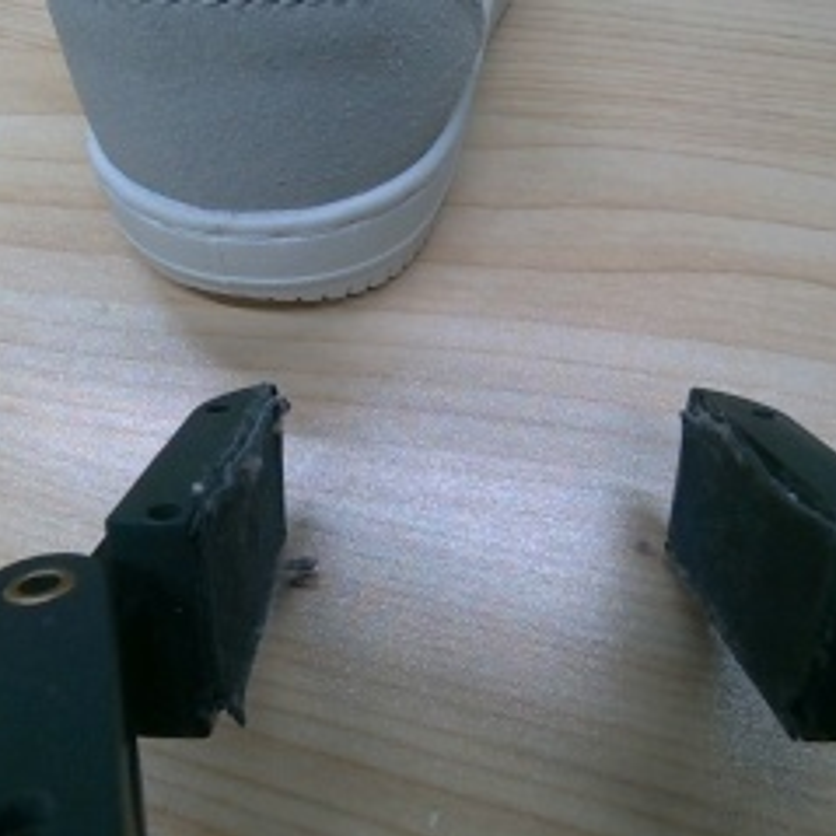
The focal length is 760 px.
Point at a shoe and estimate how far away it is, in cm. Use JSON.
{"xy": [278, 110], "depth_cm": 9.5}
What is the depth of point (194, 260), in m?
0.115
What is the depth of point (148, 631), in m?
0.067
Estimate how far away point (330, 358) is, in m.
0.122
